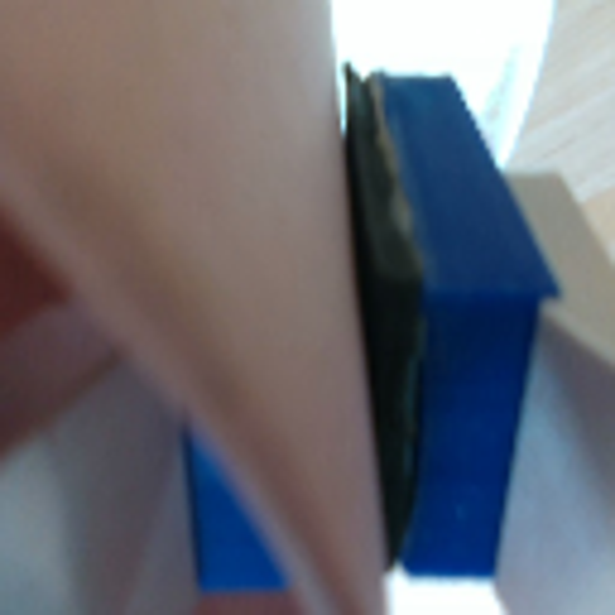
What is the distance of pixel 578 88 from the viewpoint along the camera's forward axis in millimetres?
232

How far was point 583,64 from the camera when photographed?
22.8 cm

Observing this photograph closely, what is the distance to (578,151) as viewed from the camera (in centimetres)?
24.3

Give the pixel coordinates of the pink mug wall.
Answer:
[170, 266]
